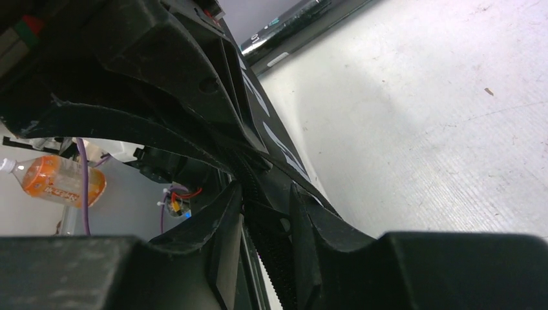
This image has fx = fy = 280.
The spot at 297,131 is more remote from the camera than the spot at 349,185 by 9 cm.
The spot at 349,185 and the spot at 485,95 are 18 cm apart.
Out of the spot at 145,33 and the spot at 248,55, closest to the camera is the spot at 145,33.
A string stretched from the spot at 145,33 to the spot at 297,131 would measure 38 cm.
